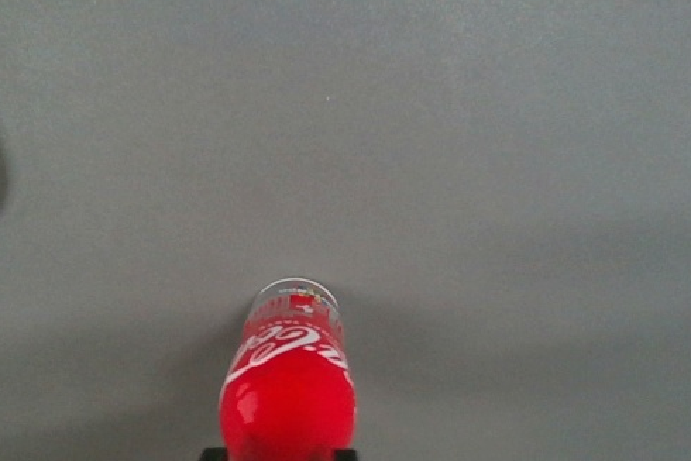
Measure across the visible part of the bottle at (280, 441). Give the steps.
Actual size ≈ 4.1 cm
Opposite edges: (223, 441), (350, 441)
Size in pixels = 350 - 223 = 127 px
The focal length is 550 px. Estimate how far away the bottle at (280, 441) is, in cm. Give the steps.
Depth = focal length × actual size / size in pixels = 550 × 4.1 / 127 = 17.8 cm
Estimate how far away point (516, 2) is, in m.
0.269
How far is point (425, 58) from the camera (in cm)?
27.4
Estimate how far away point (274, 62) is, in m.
0.271
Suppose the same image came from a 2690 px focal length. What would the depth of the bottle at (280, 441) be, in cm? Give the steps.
Depth = focal length × actual size / size in pixels = 2690 × 4.1 / 127 = 86.8 cm
